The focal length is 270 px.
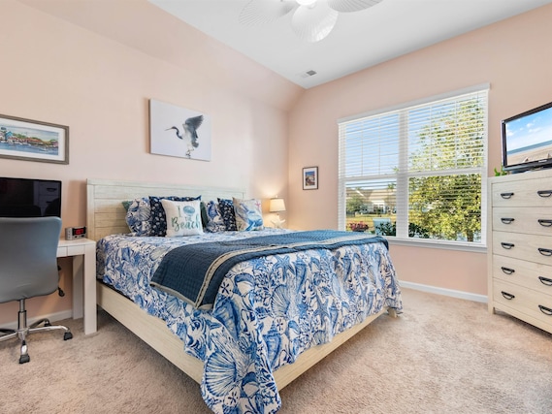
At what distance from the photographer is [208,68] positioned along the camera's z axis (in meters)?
3.45

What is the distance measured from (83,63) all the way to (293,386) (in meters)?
3.24

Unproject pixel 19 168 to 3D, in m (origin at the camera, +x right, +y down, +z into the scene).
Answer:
(-2.16, -0.33, 2.21)

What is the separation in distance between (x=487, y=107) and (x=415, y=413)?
3.08m

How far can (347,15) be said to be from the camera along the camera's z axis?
2760 mm

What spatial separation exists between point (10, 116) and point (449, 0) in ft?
13.1

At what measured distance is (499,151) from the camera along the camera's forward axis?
295cm

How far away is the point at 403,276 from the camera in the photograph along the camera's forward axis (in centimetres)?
361

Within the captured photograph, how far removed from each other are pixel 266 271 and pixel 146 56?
2.92 m

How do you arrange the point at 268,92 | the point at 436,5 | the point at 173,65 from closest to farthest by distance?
the point at 436,5
the point at 173,65
the point at 268,92

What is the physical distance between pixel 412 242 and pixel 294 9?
2.91 meters

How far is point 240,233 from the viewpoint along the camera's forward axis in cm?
292

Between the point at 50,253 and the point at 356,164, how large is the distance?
365 centimetres

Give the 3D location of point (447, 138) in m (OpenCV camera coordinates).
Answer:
(2.01, -0.81, 3.32)

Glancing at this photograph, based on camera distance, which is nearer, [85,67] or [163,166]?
[85,67]

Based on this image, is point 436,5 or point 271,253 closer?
point 271,253

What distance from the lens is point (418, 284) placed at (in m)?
3.48

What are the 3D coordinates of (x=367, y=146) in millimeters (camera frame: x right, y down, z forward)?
(1278, -851, 3935)

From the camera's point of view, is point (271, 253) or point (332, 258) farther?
point (332, 258)

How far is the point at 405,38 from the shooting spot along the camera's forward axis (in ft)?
10.4

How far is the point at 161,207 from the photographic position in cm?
264

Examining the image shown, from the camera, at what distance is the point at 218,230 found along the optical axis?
3.03 m

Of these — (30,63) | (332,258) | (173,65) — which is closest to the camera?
(332,258)
